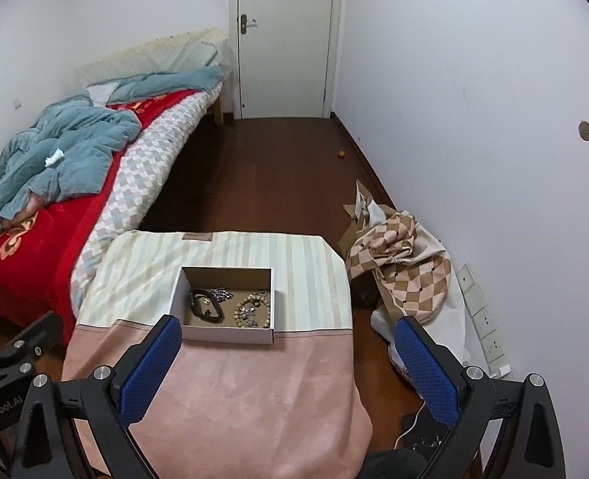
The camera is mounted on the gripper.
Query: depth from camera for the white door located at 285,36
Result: Looks like 1.72 m.
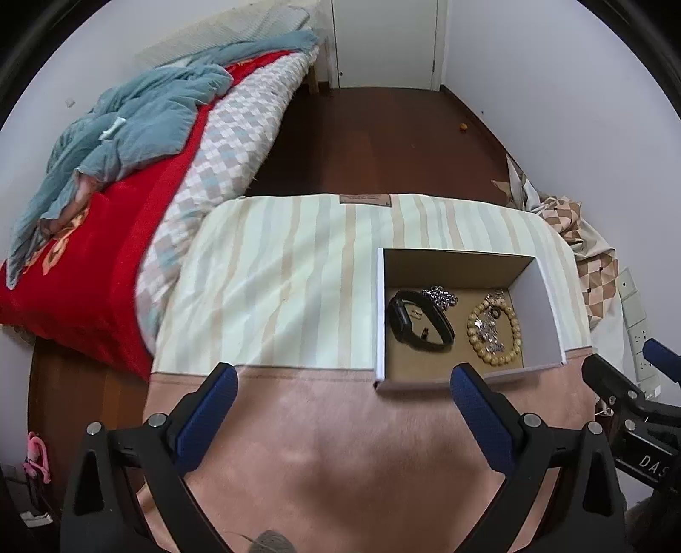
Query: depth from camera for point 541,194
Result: Looks like 0.74 m.
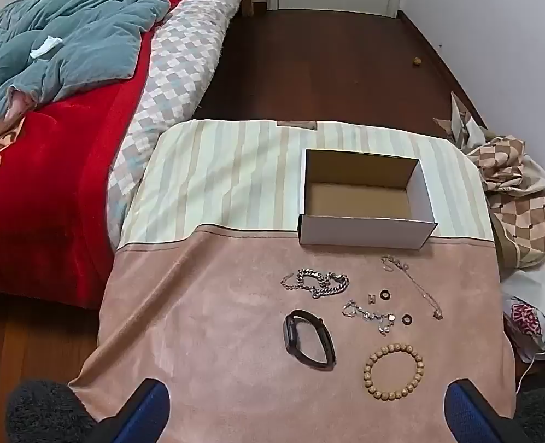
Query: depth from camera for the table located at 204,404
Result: Looks like 0.35 m.
